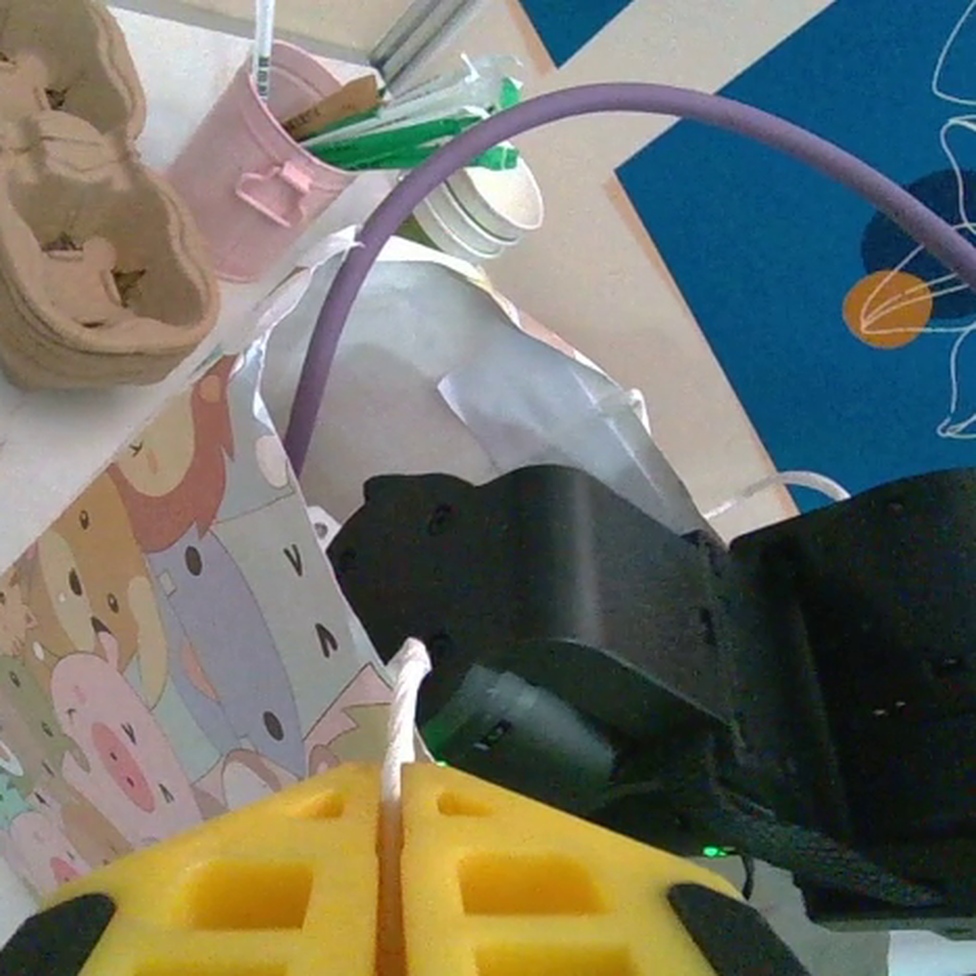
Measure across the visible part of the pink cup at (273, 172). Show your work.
Real size ~ 8.3 cm
Edges: (209, 112), (317, 213)
Size in the image = sqrt((317 - 209)**2 + (213 - 112)**2) = 148 px
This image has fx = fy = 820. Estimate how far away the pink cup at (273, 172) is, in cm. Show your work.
Distance from the camera = focal length * real size / size in the image = 820 * 8.3 / 148 = 46.0 cm
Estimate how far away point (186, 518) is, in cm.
16.2
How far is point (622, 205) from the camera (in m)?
0.756
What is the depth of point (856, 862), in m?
0.150
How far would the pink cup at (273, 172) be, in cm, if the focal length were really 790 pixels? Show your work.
Distance from the camera = focal length * real size / size in the image = 790 * 8.3 / 148 = 44.3 cm
